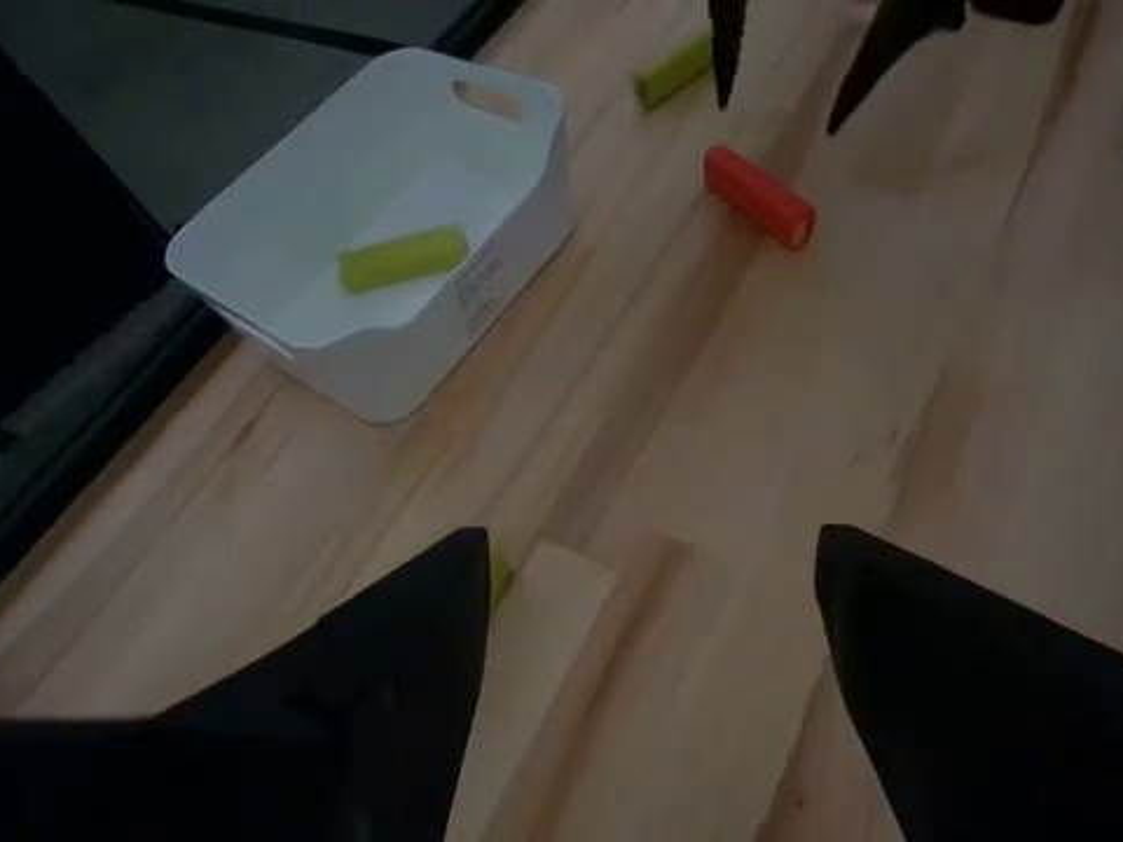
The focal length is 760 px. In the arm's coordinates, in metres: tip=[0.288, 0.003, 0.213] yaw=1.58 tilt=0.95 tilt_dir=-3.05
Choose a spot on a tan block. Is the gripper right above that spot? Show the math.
Tan block: at (557, 595)
Spot straight below the gripper: (681, 800)
Gap right in the picture ~ -0.049 m
Gap up in the picture ~ 0.086 m
Picture right, in the arm's axes = (cos(yaw), sin(yaw)) = (cos(1.58), sin(1.58)) = (-0.009, 1.000)
Picture up, in the arm's axes = (-sin(yaw), cos(yaw)) = (-1.000, -0.009)
Move = gap right * picture right + gap up * picture up = -0.049 * (-0.009, 1.000) + 0.086 * (-1.000, -0.009) = (-0.086, -0.050) m
Target = tip + move = (0.288, 0.003) + (-0.086, -0.050) = (0.202, -0.047) m
Length of the move = sqrt((-0.086)**2 + (-0.050)**2) = 0.099 m
Lined up (within 0.02 m)? 0.099 >= 0.02, so no
